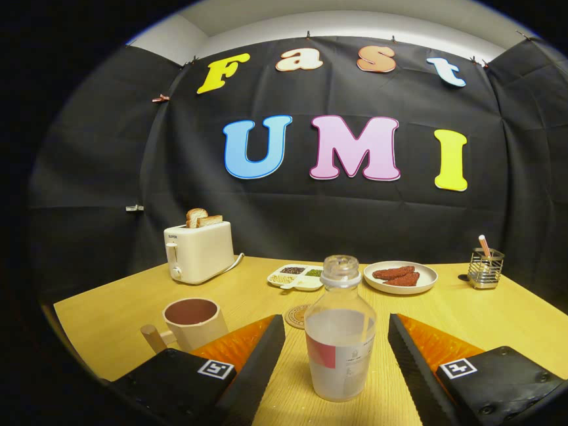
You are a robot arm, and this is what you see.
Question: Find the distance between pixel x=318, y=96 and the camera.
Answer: 77.5 cm

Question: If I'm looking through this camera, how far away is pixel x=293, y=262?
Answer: 68.6 cm

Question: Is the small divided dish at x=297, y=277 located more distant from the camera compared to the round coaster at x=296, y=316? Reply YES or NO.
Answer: YES

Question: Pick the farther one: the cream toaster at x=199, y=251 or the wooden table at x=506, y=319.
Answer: the cream toaster

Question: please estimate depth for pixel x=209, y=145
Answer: 94.0 cm

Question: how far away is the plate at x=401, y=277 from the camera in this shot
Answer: 43.9 cm

